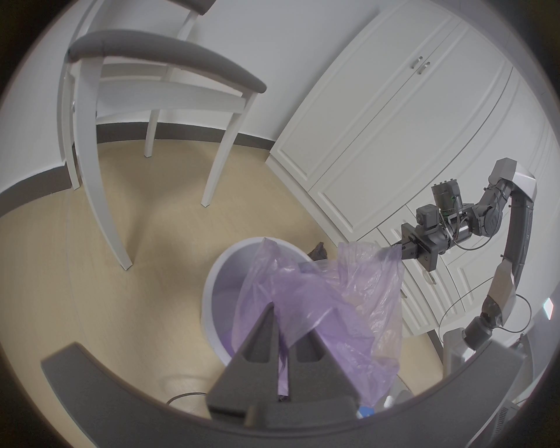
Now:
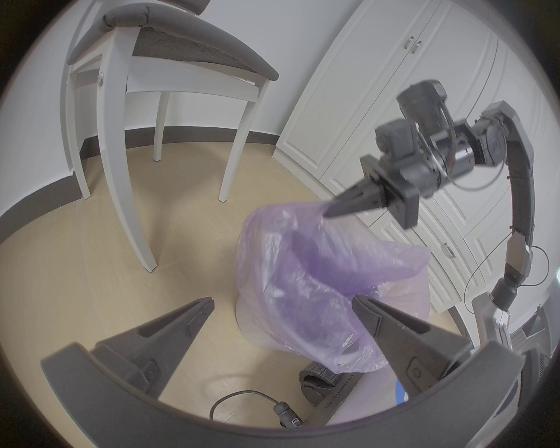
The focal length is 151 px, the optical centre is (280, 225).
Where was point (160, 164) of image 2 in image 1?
[150, 161]
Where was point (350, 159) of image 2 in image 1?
[340, 175]
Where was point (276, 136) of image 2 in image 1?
[272, 142]
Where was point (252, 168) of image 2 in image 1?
[242, 173]
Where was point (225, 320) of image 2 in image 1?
[190, 324]
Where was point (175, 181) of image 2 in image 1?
[161, 180]
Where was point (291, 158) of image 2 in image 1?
[283, 167]
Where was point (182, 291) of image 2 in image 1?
[153, 292]
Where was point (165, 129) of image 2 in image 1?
[159, 125]
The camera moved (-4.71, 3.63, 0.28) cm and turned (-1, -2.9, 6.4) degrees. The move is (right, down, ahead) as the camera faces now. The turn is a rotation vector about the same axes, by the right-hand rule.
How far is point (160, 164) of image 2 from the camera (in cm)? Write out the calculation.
Same point in image 1: (150, 161)
Lens distortion: too large to triangulate
Depth by eye ≈ 50.5 cm
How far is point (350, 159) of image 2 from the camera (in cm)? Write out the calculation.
Same point in image 1: (340, 175)
Lens distortion: too large to triangulate
Depth by eye ≈ 72.6 cm
